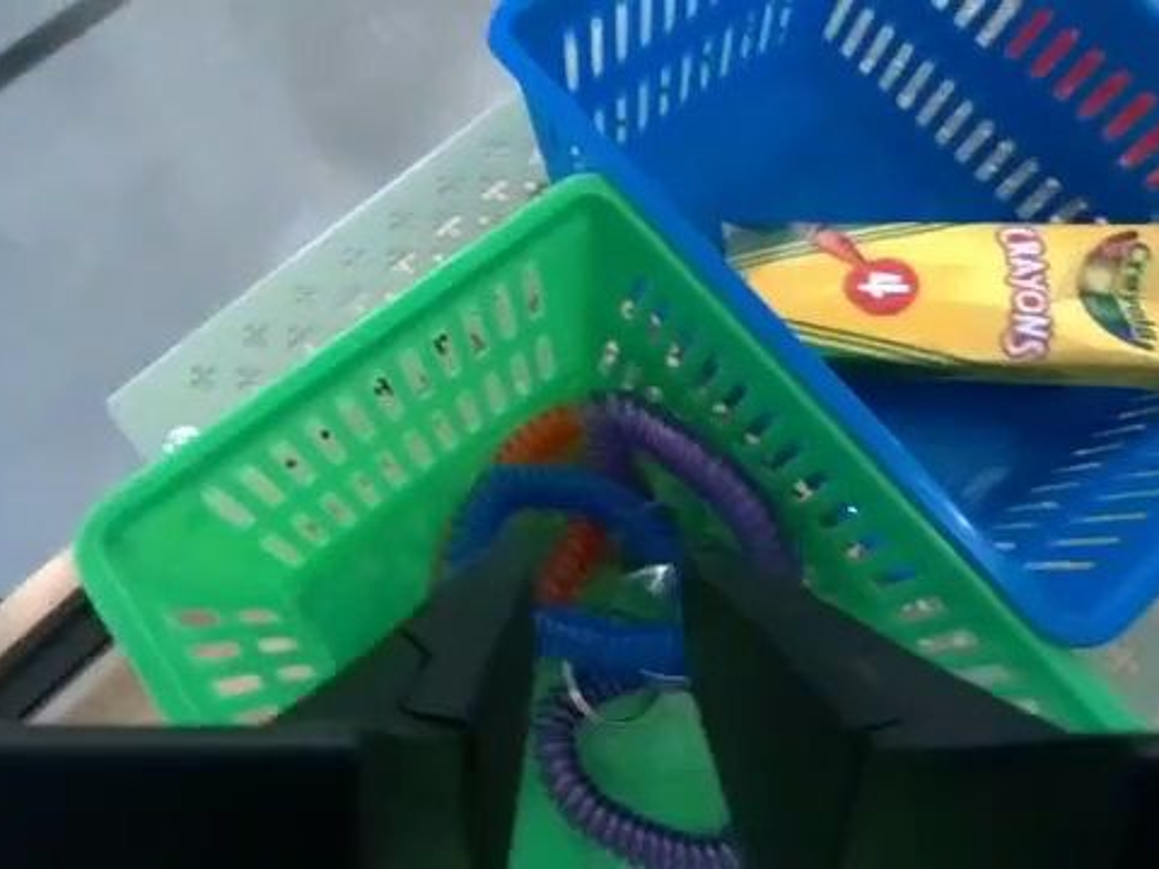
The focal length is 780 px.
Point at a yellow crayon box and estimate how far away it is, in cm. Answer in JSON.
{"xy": [967, 300], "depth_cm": 16.5}
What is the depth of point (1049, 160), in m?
0.186
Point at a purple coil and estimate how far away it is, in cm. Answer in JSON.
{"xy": [616, 413], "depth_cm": 16.7}
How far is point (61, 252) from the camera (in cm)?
133.8
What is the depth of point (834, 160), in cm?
20.7
